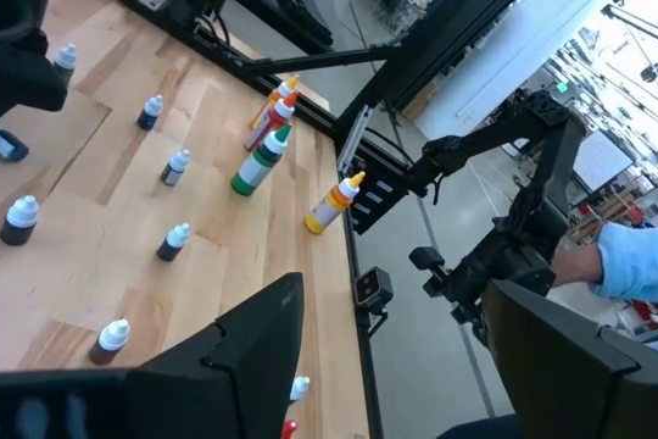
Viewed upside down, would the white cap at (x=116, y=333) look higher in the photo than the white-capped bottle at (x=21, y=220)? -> yes
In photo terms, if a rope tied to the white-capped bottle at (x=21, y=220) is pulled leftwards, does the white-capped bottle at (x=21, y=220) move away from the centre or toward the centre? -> away from the centre
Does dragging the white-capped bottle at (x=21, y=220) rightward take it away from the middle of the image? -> no
